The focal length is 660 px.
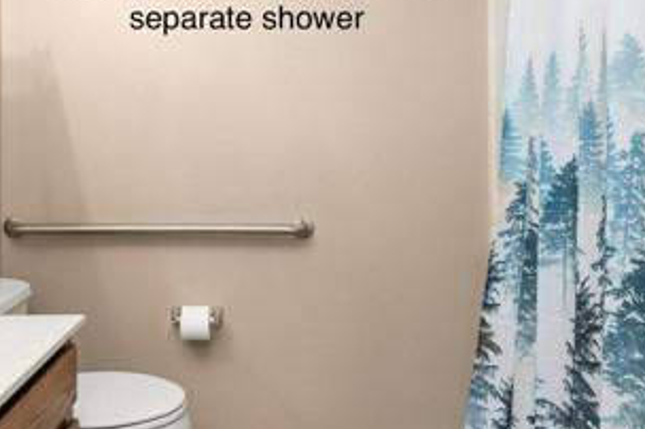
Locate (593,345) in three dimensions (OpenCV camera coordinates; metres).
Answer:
(0.66, 0.31, 1.76)

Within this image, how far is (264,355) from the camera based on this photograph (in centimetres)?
228

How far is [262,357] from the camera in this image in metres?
2.28

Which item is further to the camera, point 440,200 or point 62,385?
point 440,200

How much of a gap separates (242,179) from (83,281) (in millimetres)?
636

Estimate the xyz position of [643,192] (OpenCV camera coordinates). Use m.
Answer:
(0.69, -0.06, 1.52)

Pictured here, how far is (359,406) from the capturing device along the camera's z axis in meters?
2.33

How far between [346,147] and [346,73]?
248mm

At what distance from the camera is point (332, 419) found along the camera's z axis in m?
2.32

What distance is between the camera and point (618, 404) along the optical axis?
161 centimetres

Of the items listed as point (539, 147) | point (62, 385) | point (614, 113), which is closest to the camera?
point (62, 385)

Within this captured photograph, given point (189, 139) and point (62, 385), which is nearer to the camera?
point (62, 385)

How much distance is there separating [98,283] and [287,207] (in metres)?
0.69

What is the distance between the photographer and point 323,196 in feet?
7.33

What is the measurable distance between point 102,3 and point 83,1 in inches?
2.6

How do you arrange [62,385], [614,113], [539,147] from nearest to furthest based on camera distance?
[62,385] < [614,113] < [539,147]

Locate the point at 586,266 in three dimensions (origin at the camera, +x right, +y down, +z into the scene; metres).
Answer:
(0.64, 0.12, 1.74)

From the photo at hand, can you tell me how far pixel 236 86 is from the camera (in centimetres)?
216

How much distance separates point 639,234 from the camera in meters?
1.54

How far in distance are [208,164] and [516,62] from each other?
3.35ft

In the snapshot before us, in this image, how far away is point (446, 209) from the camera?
2284mm

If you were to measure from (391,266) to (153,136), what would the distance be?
906 mm
